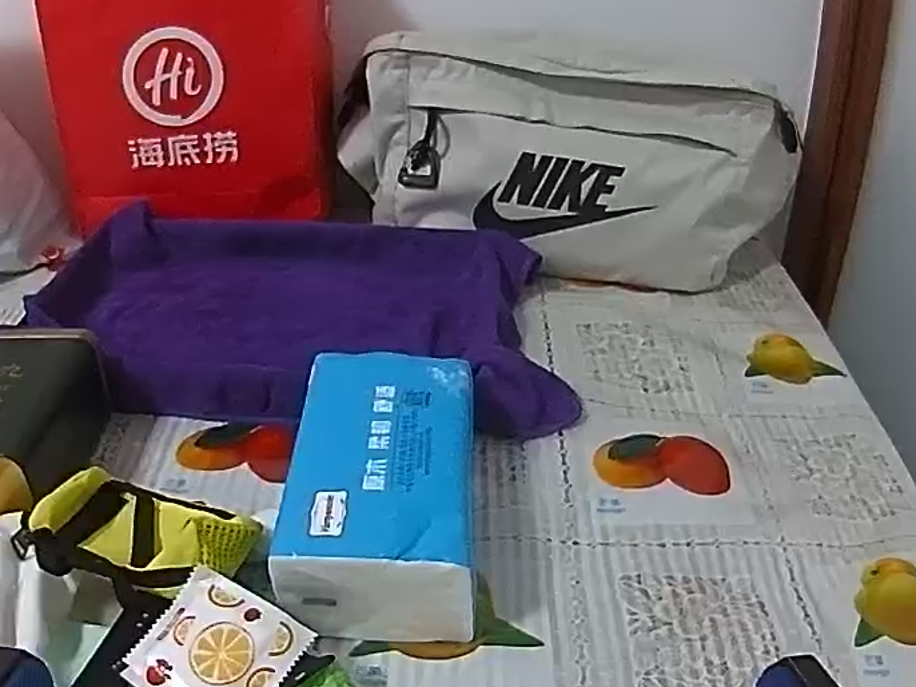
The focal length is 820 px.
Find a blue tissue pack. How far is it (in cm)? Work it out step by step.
Location: (369, 547)
Edge pixels: (283, 497), (470, 497)
Span in pixels = 470 − 283 = 187 px
Real span ≈ 8.5 cm
Distance from the camera = focal length × real span / span in pixels = 820 × 8.5 / 187 = 37.3 cm
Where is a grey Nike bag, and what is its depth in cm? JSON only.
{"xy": [628, 166], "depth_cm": 59.6}
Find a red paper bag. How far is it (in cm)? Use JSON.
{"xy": [183, 39], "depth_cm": 58.5}
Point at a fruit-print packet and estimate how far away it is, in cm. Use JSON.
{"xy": [220, 648], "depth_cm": 32.8}
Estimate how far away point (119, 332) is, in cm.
58.1
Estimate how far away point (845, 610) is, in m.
0.374
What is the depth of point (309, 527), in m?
0.355
